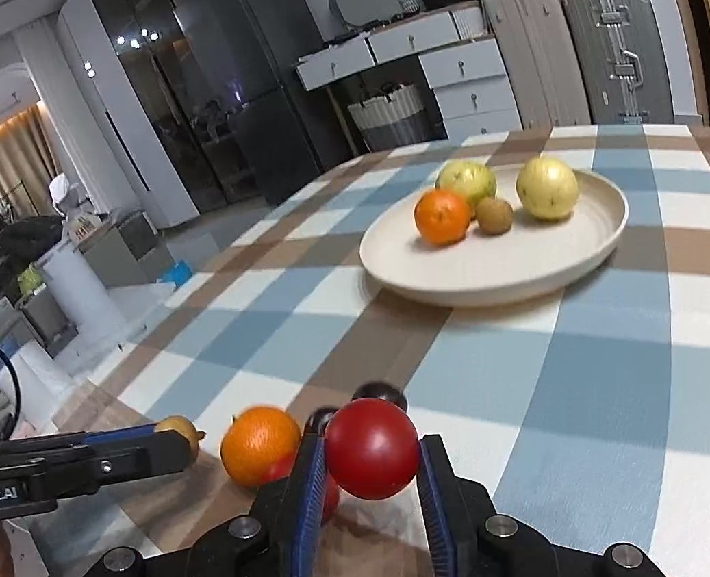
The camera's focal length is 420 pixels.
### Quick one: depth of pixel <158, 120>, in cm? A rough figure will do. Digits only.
324

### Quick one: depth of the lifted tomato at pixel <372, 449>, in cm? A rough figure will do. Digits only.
11

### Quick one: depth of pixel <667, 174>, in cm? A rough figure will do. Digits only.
32

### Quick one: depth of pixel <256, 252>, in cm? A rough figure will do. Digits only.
51

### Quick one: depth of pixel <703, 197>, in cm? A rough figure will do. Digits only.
27

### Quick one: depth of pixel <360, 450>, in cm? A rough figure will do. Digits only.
11

